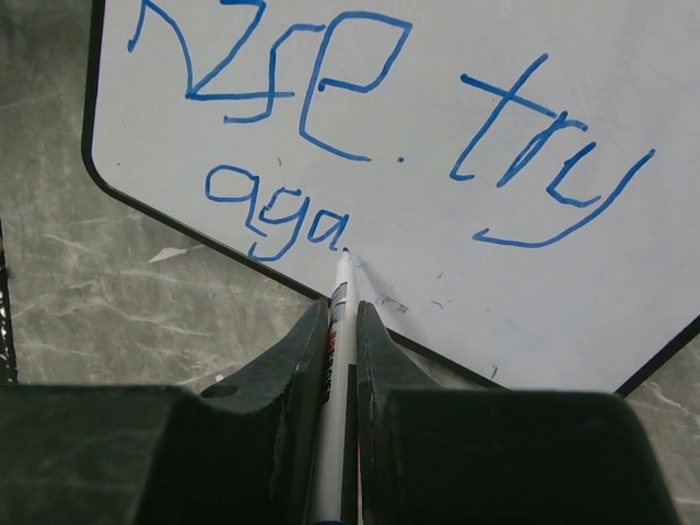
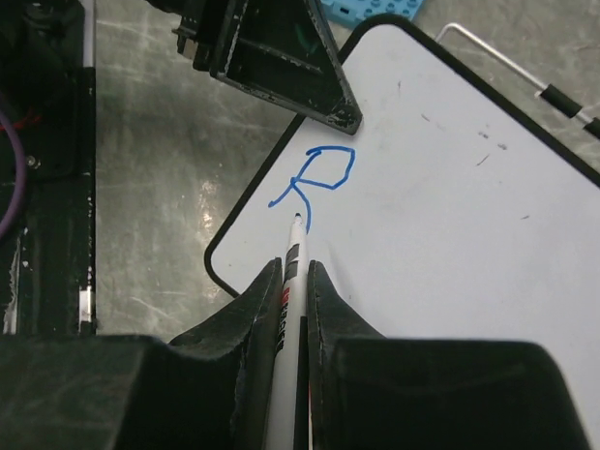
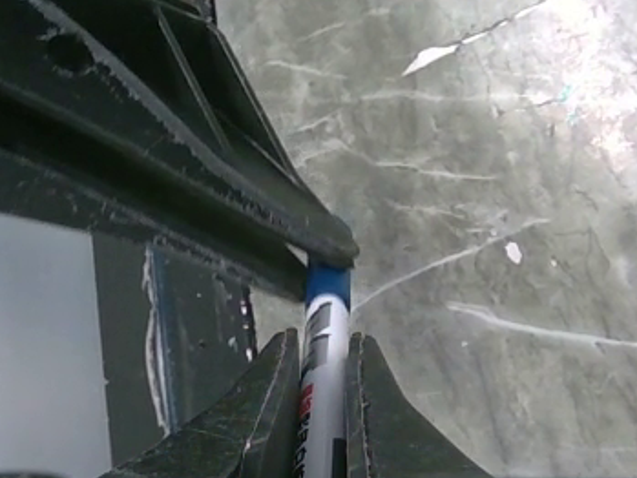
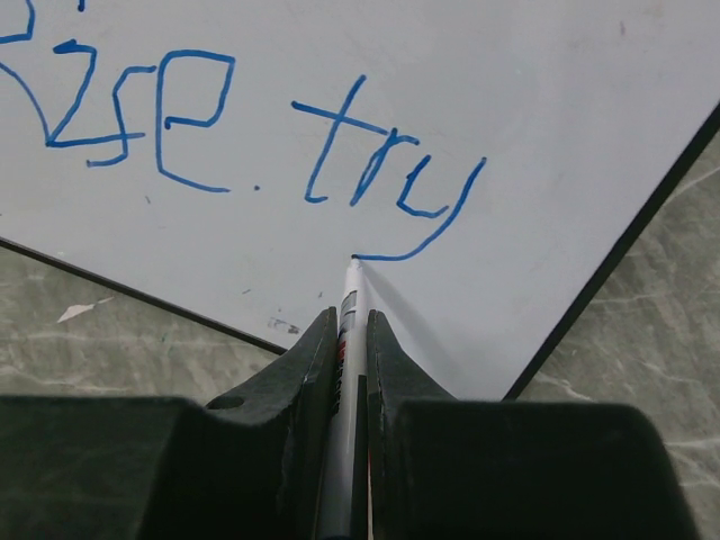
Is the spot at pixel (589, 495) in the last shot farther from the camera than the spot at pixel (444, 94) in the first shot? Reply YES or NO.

NO

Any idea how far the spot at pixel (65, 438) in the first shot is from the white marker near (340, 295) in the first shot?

12.5 centimeters

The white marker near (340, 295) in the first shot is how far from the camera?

15.6 centimeters

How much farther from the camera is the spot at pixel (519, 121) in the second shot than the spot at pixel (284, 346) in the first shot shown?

9.1 centimeters

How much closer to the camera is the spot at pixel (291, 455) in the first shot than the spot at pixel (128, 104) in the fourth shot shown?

10.0 centimeters

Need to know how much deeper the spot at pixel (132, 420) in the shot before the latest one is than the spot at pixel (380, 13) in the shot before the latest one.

7.6 centimeters

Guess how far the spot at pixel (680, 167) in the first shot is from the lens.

16.1 centimeters

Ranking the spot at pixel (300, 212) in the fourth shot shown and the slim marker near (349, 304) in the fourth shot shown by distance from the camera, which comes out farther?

the spot at pixel (300, 212) in the fourth shot shown

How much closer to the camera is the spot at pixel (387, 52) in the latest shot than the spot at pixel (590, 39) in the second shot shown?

22.0 centimeters

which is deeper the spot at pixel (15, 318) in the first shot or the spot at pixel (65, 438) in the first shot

the spot at pixel (15, 318) in the first shot

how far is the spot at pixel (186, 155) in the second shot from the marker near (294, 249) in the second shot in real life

23.7 centimeters

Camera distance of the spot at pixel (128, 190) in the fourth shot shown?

19.1 centimeters

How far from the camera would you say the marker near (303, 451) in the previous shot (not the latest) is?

11.6 centimeters

